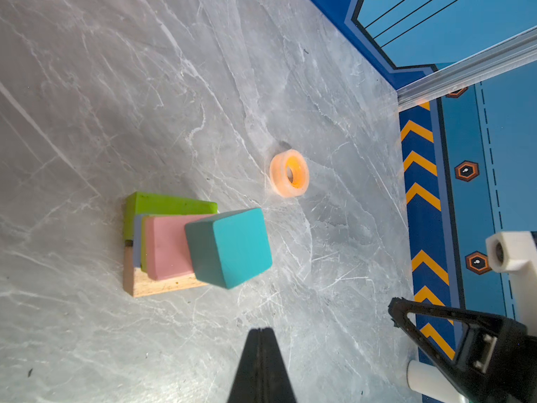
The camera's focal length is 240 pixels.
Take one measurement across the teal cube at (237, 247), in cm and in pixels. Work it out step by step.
True span ≈ 4.0 cm
Edge pixels: (191, 258), (268, 241)
Span in the image = √((268 − 191)² + (258 − 241)²) = 79 px
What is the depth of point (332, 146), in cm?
37.2
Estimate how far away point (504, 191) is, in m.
0.506
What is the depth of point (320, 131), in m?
0.355
